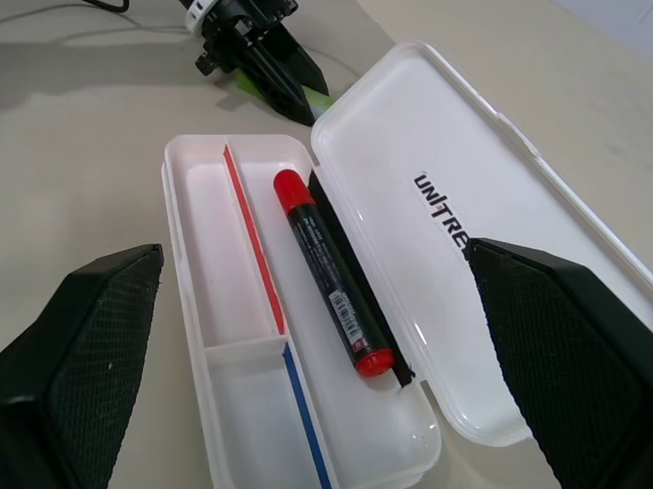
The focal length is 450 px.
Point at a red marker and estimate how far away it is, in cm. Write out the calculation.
Pixel: (369, 352)
Edges: (316, 280), (346, 265)
Size in pixels = √((346 − 316)² + (280 − 265)²) = 34 px
True size ≈ 1.5 cm
Depth = focal length × true size ÷ size in pixels = 450 × 1.5 ÷ 34 = 19.9 cm
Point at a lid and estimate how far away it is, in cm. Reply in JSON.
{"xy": [425, 171], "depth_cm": 21.0}
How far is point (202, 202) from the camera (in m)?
0.255
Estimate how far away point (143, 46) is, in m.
0.355
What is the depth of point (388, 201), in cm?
22.2
